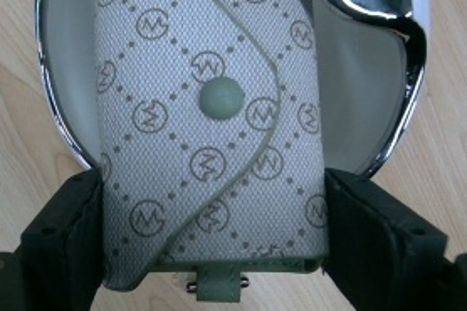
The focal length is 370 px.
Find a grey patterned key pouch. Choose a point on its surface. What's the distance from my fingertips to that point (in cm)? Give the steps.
Where the fingertips would meet: at (213, 190), depth: about 11.2 cm
Grey patterned key pouch: at (207, 84), depth: about 8.4 cm
Ahead = object depth - fingertip depth = 8.4 - 11.2 = -2.8 cm
Right of the fingertips: about -0.3 cm
Down from the fingertips: about -2.6 cm
Distance = sqrt(ahead^2 + right^2 + down^2) = sqrt((-2.8)^2 + (-0.3)^2 + (-2.6)^2) = 3.8 cm
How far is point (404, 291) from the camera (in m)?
0.067
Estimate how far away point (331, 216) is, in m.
0.088
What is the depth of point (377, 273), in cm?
7.2
